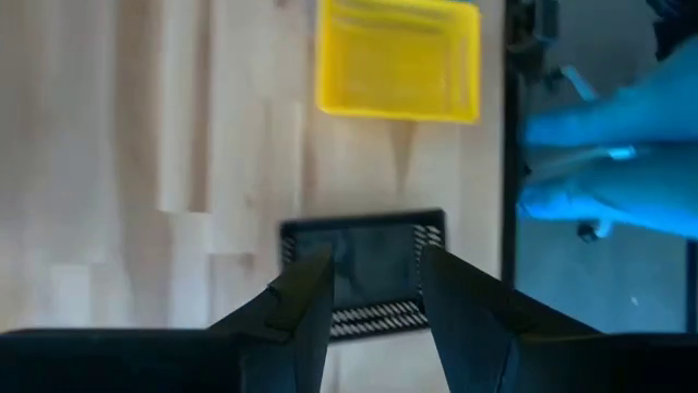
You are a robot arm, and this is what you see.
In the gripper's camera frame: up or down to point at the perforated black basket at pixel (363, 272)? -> Down
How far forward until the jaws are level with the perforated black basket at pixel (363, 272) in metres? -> 0.225m
